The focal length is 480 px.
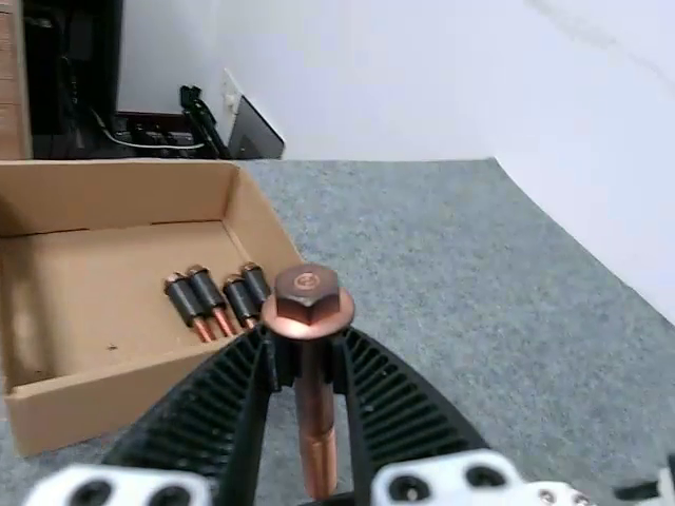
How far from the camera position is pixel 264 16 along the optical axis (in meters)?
1.162

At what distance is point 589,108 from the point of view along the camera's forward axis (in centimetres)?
59.7

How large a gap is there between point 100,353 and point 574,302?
47.8cm

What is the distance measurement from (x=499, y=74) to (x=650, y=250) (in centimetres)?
30.7

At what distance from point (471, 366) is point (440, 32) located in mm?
551

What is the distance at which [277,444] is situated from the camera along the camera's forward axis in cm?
32.2

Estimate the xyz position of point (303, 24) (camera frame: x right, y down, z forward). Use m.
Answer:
(-0.043, -0.480, 1.041)

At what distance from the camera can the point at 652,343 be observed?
513mm

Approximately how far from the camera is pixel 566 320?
19.89 inches

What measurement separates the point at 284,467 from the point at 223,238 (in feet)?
0.742

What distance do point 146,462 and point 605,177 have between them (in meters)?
0.653

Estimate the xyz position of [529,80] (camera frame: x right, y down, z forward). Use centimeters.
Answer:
(27.9, -22.4, 64.9)

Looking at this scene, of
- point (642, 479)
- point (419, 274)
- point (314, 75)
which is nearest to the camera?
point (642, 479)

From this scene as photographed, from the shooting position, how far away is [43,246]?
16.17 inches

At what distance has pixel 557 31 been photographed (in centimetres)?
60.7

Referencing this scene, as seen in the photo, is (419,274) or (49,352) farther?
(419,274)

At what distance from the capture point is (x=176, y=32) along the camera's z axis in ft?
4.546

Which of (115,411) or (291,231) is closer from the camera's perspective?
(115,411)

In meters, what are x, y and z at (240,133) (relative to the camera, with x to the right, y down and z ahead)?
(-0.232, -0.319, 1.352)

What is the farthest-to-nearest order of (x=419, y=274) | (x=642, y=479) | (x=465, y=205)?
(x=465, y=205), (x=419, y=274), (x=642, y=479)

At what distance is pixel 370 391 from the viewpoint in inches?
3.91

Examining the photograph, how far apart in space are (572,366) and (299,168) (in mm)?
386

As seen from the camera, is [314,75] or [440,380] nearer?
[440,380]
